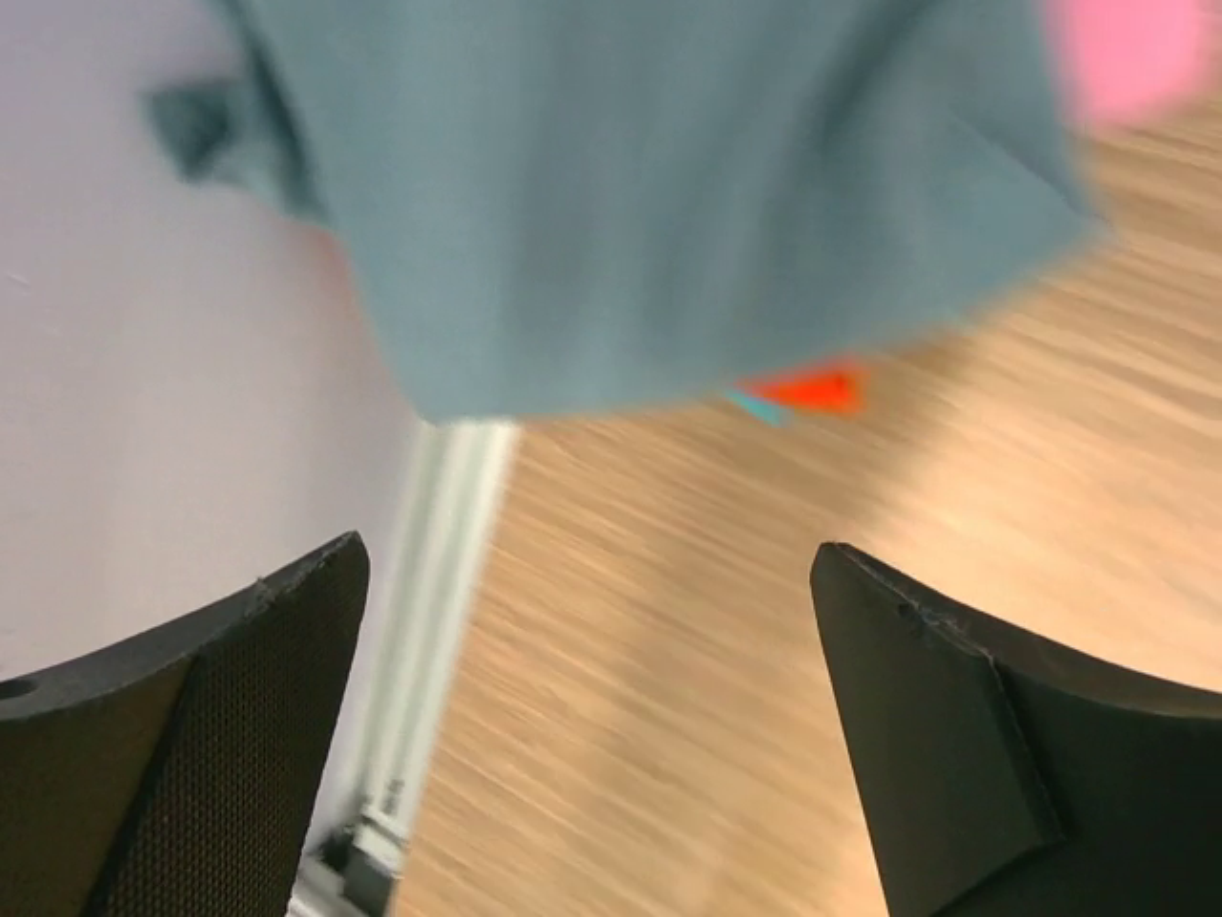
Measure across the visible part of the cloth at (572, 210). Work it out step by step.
Actual span ≈ 24.6 cm
Endpoints: (287, 210), (1091, 210)
Apparent span = 1091 - 287 = 804 px
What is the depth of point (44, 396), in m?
0.222
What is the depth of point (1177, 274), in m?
0.235
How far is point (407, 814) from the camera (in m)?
0.460
